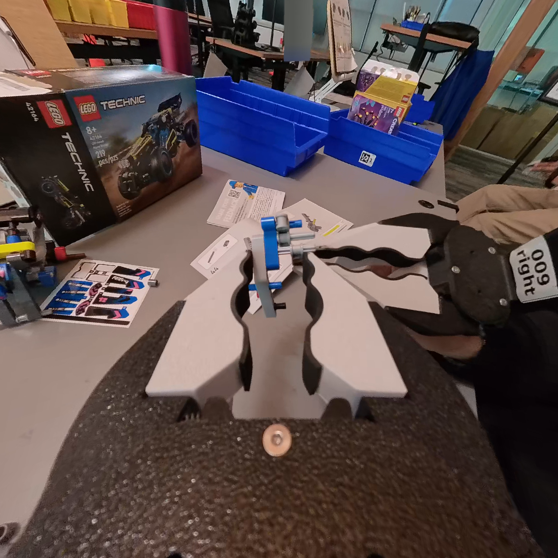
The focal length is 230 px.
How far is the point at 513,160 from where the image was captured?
163.10 inches

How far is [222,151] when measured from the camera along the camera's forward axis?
51.9 centimetres

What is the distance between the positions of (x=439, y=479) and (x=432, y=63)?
701.5cm

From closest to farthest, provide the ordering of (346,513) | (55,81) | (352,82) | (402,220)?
1. (346,513)
2. (402,220)
3. (55,81)
4. (352,82)

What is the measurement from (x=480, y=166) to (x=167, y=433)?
5.182m

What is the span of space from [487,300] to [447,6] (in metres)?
7.760

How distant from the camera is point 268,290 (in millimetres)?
147

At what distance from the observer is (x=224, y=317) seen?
8.7cm

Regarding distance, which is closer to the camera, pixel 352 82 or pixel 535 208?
pixel 535 208

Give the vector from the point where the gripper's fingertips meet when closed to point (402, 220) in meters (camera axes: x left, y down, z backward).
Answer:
(-0.092, -0.029, -0.021)

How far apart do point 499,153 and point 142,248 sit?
606.8 cm

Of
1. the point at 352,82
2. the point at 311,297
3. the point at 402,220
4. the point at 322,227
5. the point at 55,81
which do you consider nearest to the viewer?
the point at 311,297

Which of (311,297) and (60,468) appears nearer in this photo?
(60,468)

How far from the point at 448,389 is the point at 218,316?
7.4cm

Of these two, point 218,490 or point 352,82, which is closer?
point 218,490

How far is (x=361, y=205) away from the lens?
461mm

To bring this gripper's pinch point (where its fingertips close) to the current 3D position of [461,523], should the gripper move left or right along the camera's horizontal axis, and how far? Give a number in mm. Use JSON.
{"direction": "right", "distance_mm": 31}

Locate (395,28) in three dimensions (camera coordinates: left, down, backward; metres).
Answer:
(-0.972, -2.080, -1.945)

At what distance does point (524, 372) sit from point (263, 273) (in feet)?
0.843

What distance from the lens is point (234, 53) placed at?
2648 mm

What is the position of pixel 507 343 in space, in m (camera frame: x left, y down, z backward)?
(-0.216, 0.061, -0.221)

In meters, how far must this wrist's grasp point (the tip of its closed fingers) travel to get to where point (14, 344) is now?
0.234

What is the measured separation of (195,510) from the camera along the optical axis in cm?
4.1

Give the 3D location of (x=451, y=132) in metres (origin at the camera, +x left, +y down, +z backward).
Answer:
(-1.877, -1.589, -2.547)

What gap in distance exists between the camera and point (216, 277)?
4.29 inches

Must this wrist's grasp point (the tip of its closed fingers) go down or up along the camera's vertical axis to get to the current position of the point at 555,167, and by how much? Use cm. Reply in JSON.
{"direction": "up", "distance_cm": 47.7}

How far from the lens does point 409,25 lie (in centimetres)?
228.7
